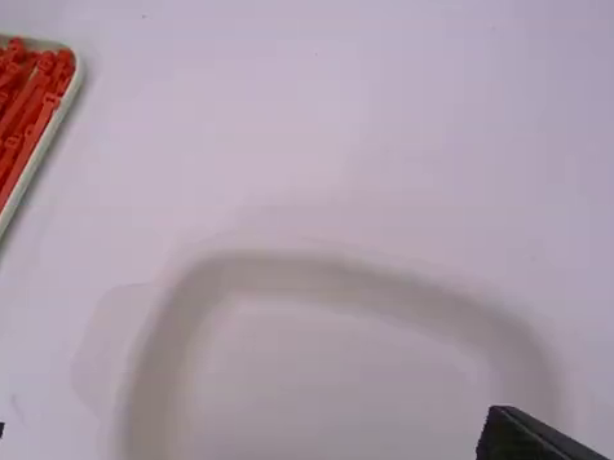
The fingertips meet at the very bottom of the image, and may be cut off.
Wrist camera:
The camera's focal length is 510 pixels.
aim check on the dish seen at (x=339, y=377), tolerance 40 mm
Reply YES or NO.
NO.
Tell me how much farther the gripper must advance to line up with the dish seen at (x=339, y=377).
133 mm or so.
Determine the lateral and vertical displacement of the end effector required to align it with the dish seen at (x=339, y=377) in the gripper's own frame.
Move 50 mm to the right and 96 mm down.
